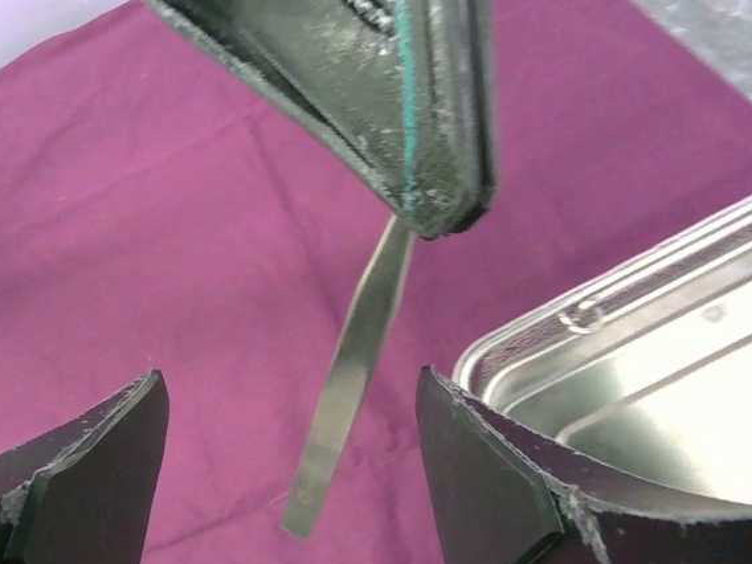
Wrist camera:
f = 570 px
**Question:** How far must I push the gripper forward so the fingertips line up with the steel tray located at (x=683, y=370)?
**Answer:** Roughly 8.7 cm

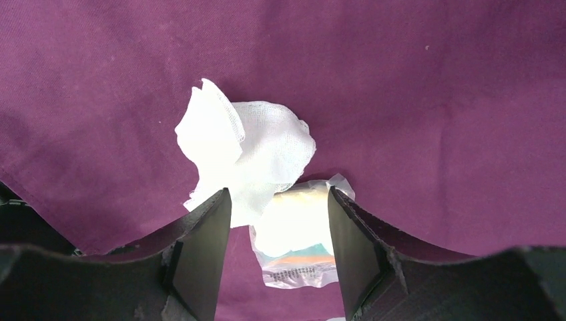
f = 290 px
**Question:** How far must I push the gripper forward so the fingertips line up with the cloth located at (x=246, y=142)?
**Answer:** Roughly 2.6 cm

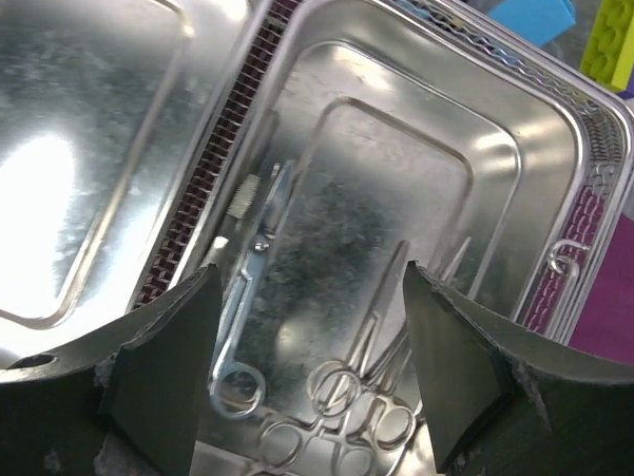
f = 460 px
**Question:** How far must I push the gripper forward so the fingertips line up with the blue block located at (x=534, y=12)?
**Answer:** Roughly 15.4 cm

